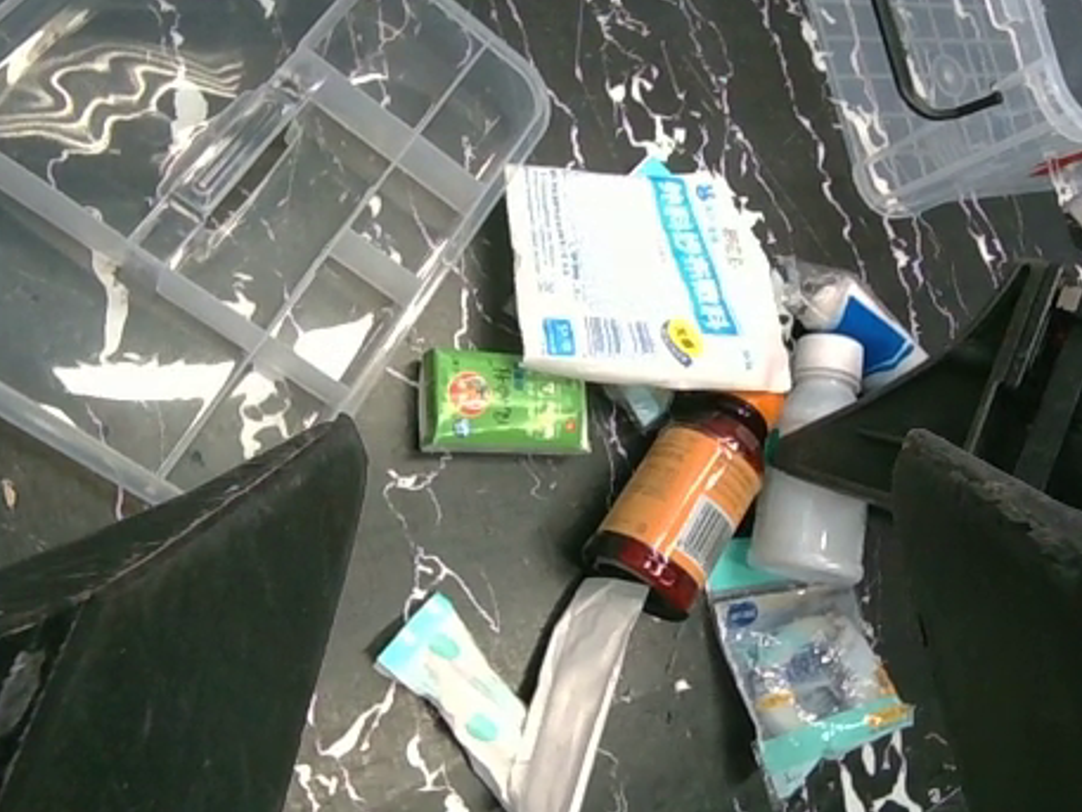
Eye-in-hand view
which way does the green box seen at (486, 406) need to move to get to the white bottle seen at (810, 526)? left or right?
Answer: right
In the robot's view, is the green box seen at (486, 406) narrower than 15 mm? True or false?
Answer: false
